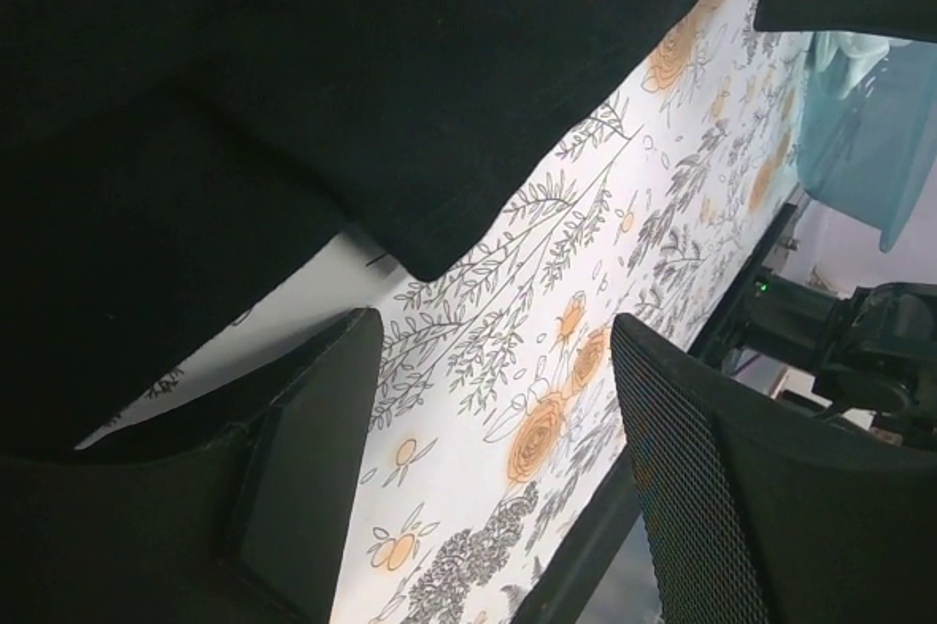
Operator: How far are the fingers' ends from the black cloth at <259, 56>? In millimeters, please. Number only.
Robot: 83
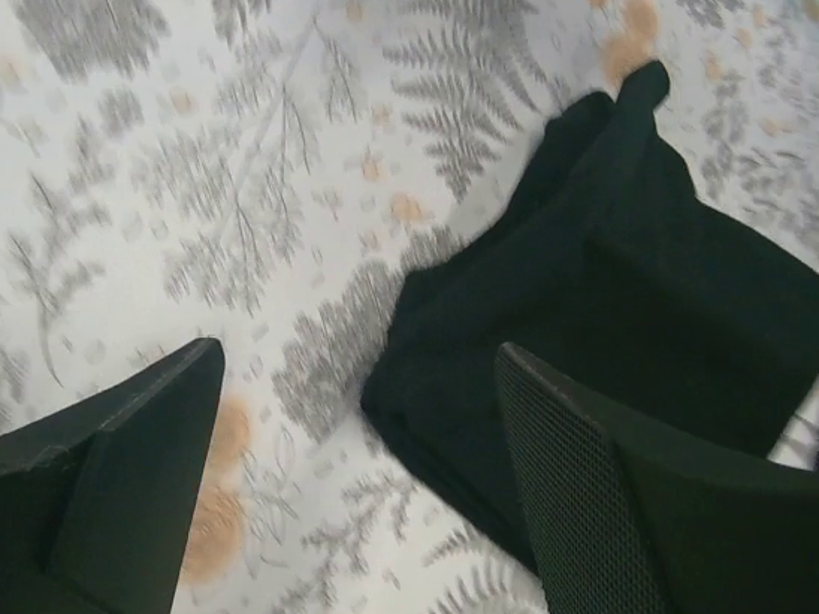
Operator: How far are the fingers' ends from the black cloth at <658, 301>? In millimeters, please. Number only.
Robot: 223
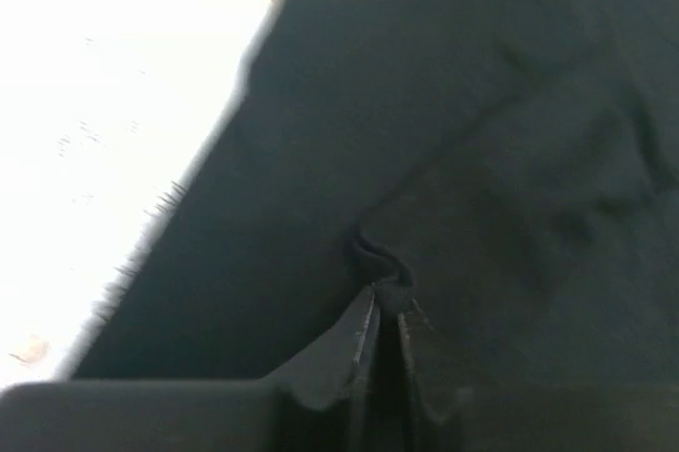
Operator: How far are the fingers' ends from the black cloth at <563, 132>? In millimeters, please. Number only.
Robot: 97
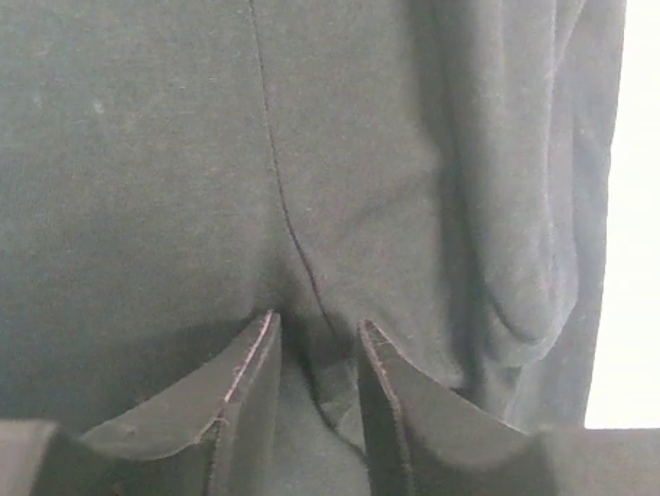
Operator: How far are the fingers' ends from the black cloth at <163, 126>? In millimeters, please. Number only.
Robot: 63
